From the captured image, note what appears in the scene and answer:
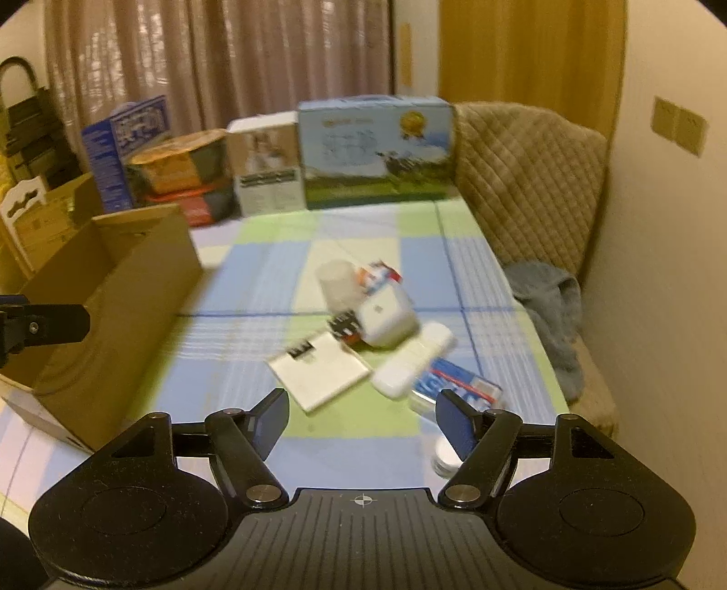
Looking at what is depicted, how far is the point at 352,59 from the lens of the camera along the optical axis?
118.6 cm

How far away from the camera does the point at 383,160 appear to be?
0.577m

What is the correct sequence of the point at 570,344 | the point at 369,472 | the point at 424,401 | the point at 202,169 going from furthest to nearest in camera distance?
the point at 570,344
the point at 202,169
the point at 424,401
the point at 369,472

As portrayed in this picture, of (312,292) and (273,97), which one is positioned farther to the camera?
(273,97)

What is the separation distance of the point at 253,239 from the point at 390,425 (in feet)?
1.366

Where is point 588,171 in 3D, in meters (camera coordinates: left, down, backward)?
(-0.551, -0.348, -0.648)

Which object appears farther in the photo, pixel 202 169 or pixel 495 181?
pixel 495 181

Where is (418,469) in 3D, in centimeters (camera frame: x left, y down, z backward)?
(-4.9, 14.0, -27.9)

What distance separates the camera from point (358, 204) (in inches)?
24.93

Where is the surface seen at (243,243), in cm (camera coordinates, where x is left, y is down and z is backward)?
(21.2, -12.3, -56.5)

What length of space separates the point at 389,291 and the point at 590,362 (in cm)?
65.8

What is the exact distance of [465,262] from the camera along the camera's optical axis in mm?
498

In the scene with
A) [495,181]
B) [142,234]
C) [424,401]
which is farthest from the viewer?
[495,181]

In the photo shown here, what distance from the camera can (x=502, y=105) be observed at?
1.955 ft

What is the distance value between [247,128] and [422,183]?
346mm

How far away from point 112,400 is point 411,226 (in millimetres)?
526

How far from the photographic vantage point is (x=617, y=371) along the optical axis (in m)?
0.731

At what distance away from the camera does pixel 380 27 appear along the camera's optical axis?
3.457 ft

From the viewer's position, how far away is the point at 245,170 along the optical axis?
56.5 centimetres

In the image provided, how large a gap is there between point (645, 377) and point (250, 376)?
86.1cm

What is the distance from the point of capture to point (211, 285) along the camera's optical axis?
1.589 ft

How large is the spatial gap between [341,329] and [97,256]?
0.467 m
